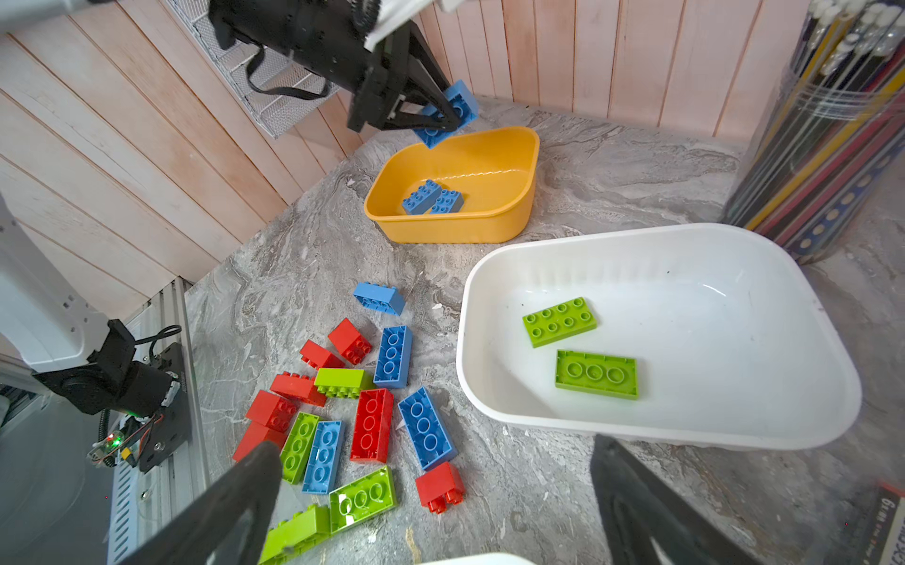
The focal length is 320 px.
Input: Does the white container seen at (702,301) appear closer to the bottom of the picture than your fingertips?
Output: no
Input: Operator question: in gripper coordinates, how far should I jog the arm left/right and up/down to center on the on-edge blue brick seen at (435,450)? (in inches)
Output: 0.3 inches right / 6.8 inches down
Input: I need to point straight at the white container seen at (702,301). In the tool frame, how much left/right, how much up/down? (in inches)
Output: 9.9 inches right / 2.4 inches down
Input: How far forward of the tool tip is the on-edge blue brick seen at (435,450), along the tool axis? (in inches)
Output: approx. 5.0 inches
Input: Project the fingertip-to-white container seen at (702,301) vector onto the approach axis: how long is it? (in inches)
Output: approx. 7.2 inches
